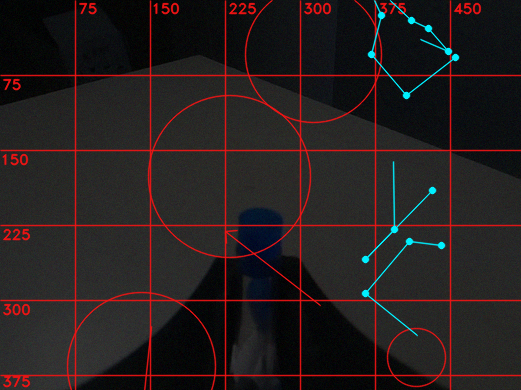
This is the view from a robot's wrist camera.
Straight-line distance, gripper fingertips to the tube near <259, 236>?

27 mm

